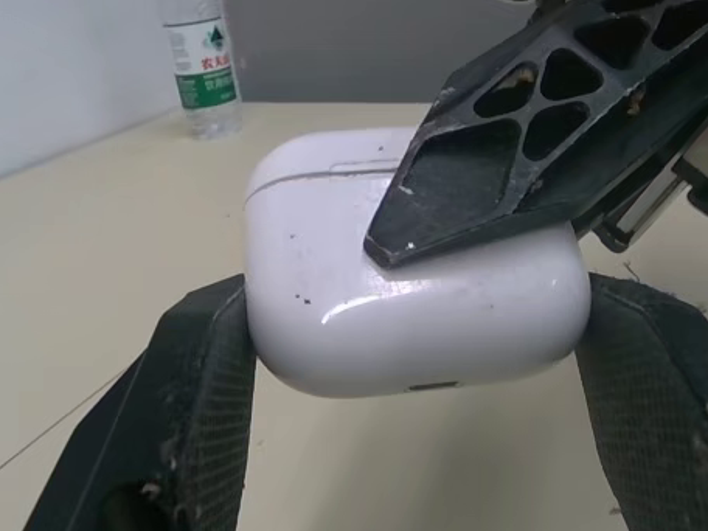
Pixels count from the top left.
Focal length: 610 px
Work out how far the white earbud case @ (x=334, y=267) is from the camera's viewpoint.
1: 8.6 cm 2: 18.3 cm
1

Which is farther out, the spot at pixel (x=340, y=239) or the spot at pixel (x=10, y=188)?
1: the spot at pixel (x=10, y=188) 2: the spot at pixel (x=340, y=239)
1

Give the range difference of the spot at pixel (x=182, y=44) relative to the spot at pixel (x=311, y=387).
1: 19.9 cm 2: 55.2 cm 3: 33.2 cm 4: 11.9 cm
2

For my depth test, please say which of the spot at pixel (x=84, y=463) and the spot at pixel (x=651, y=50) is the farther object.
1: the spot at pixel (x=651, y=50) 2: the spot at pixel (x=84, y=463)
1

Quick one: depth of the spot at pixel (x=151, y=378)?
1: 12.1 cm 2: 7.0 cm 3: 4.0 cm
2

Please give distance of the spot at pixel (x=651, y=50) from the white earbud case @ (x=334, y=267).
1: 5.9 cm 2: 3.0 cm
1

